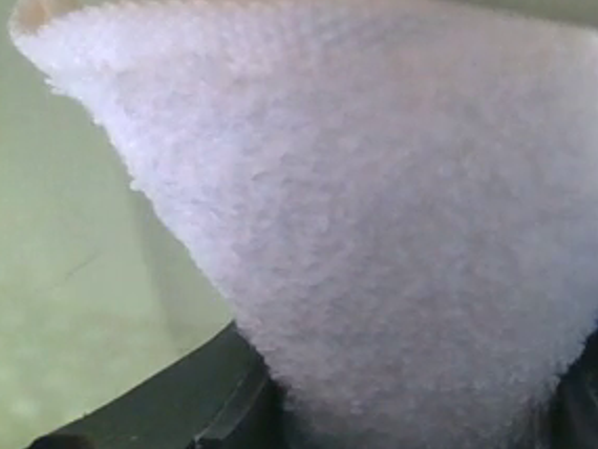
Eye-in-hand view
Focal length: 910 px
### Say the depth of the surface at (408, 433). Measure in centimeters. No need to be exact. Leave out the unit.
10

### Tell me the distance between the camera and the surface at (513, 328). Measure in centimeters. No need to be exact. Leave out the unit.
10

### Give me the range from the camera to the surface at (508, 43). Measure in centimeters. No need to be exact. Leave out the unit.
8

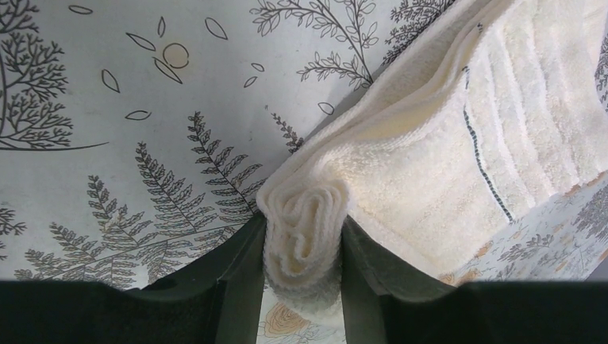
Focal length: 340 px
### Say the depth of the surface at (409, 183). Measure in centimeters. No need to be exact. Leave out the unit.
16

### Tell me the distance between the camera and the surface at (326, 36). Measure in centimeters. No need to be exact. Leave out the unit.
12

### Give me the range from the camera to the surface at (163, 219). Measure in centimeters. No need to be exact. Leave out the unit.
13

